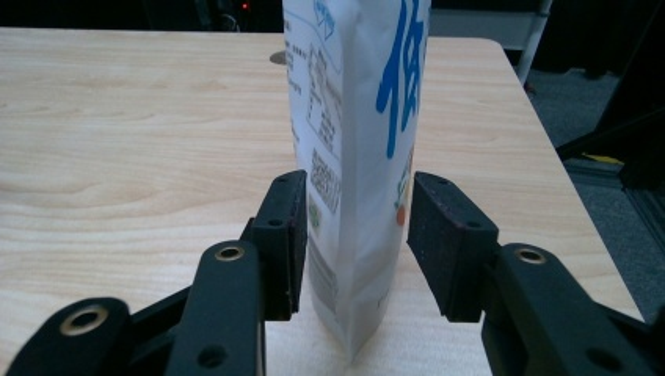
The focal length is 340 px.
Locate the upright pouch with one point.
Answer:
(356,118)

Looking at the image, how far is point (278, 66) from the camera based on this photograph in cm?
38.5

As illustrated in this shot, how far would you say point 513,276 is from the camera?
0.063m

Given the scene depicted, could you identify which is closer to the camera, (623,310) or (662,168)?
(623,310)

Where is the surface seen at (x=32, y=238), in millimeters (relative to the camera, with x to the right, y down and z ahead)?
(-181, 31, 204)

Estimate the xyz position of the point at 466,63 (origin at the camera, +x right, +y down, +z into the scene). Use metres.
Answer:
(0.147, -0.136, 0.370)

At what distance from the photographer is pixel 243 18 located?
1734mm

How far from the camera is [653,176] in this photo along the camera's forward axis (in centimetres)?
102.1

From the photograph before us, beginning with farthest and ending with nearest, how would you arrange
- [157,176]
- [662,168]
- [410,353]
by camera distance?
[662,168]
[157,176]
[410,353]

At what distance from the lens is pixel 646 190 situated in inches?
41.76

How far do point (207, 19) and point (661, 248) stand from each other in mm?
1838

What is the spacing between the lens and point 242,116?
0.304 m

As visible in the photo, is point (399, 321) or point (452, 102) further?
point (452, 102)

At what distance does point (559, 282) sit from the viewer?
0.060 m

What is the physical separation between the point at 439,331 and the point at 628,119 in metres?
1.171

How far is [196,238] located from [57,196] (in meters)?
0.117

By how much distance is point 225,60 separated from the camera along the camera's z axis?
40.7 centimetres

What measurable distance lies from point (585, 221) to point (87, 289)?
0.279 m
